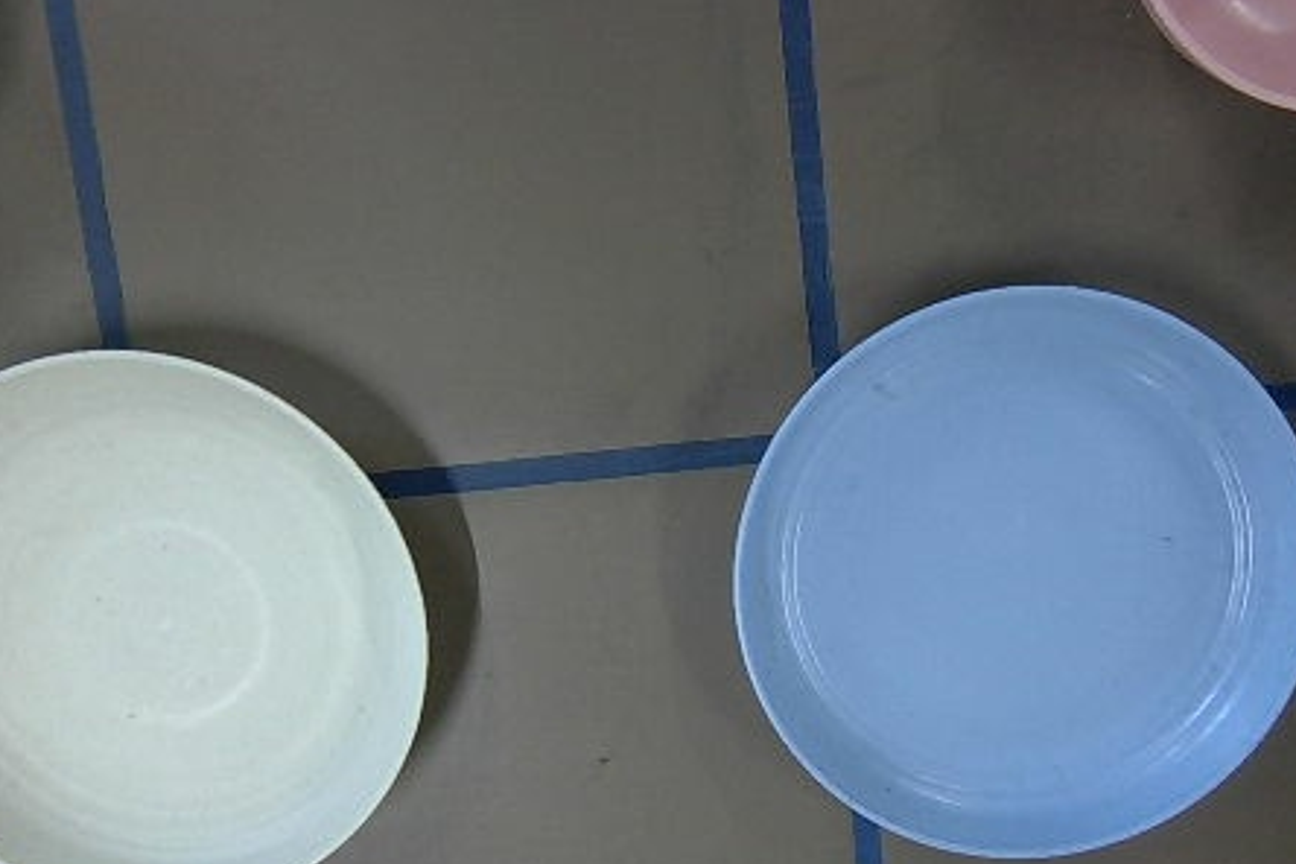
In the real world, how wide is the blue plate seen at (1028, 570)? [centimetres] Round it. About 20 cm
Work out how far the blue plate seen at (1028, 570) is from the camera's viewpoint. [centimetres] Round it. About 48 cm
